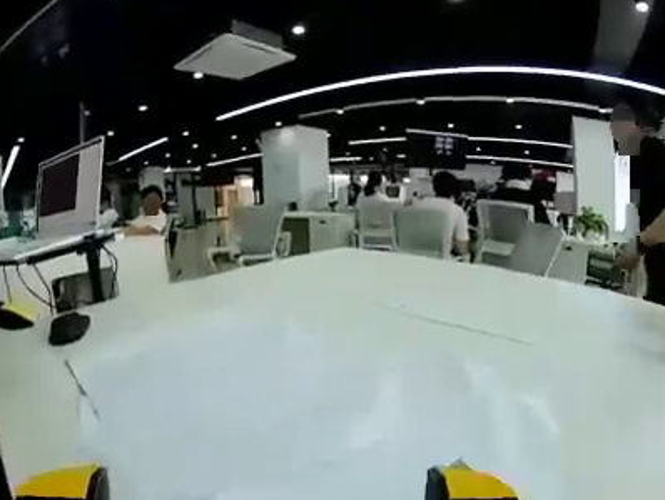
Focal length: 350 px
Tell me how far into the scene the spot at pixel [199, 311] sits, measured from the camera. Report lengths in m. Number only. 0.6
How much distance separates the camera from the spot at pixel [388, 142]? Report lengths in m. Number only. 6.1
Can you tell how far the spot at pixel [443, 360] is from the camera? Report lengths in m. Number only. 0.4
